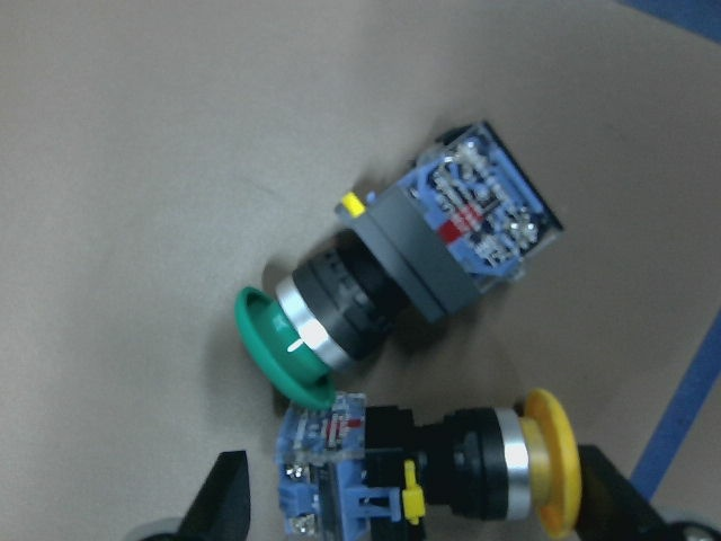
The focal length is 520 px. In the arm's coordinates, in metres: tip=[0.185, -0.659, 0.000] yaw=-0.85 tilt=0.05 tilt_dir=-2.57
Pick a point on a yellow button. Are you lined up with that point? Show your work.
Yellow button: at (439, 473)
Spot straight below the gripper: (404, 459)
Gap right in the image ≈ 0.008 m
Gap up in the image ≈ 0.010 m, after correcting for the viewing angle (in raw pixels, the point is below the landing spot)
Image right, in the arm's axes = (cos(yaw), sin(yaw)) = (cos(-0.85), sin(-0.85)) = (0.660, -0.751)
Image up, in the arm's axes = (-sin(yaw), cos(yaw)) = (0.751, 0.660)
Move = gap right * image right + gap up * image up = 0.008 * (0.660, -0.751) + 0.010 * (0.751, 0.660) = (0.013, 0.001) m
Goal = tip + move = (0.185, -0.659) + (0.013, 0.001) = (0.198, -0.658) m
Distance to move = sqrt(0.013^2 + 0.001^2) = 0.013 m
Lined up (within 0.02 m)? 0.013 < 0.02, so yes
